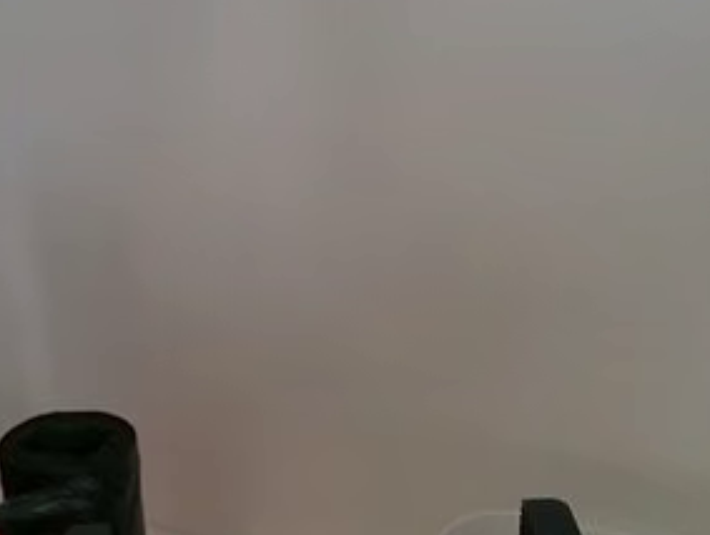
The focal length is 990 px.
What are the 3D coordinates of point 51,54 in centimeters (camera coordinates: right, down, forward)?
(-14.0, -9.9, 44.6)

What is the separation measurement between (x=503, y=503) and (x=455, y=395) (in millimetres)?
59

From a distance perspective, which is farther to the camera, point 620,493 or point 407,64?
point 620,493

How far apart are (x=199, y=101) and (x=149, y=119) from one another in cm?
2.7

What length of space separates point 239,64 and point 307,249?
88mm

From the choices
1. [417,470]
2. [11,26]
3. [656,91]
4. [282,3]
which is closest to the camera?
[656,91]

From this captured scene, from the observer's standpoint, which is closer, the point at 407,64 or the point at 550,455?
the point at 407,64

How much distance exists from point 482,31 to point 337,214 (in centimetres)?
10.3

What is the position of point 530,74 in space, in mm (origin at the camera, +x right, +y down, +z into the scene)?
(68, -76, 390)

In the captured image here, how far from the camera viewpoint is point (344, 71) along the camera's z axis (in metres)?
0.41

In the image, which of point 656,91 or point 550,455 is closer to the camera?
point 656,91

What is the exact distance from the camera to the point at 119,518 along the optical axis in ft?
1.07

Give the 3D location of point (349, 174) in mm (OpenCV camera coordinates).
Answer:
(-3, -40, 428)

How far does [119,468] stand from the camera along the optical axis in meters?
0.32

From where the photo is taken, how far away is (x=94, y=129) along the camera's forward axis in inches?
17.91

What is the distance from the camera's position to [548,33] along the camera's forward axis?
0.38 metres

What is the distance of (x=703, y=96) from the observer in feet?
1.23

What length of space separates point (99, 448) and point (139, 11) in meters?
0.20

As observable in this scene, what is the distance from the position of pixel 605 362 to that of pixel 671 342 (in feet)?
0.09

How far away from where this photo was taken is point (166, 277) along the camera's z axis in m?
0.48

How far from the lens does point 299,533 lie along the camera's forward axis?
515 mm

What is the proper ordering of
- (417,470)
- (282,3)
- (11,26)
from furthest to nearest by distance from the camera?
(417,470), (11,26), (282,3)

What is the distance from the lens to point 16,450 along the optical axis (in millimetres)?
325
